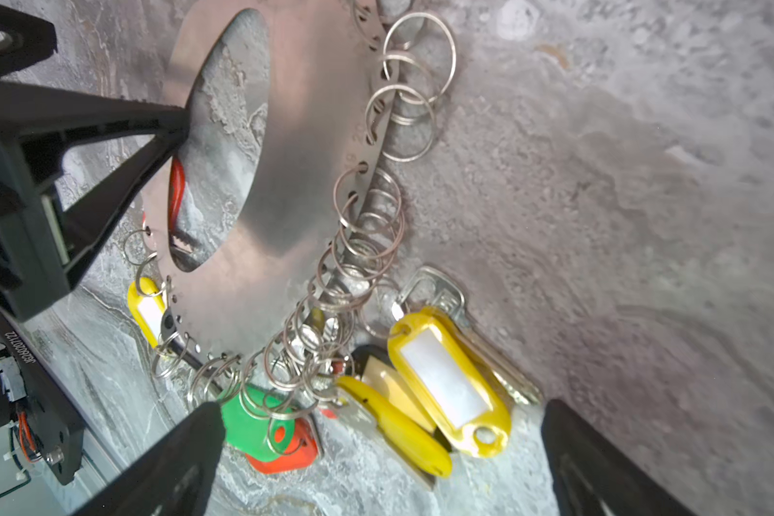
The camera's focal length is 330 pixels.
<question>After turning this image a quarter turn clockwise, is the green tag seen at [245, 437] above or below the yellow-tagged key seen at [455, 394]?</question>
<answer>above</answer>
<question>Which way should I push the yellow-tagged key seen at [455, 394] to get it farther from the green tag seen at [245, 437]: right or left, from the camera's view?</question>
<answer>right</answer>
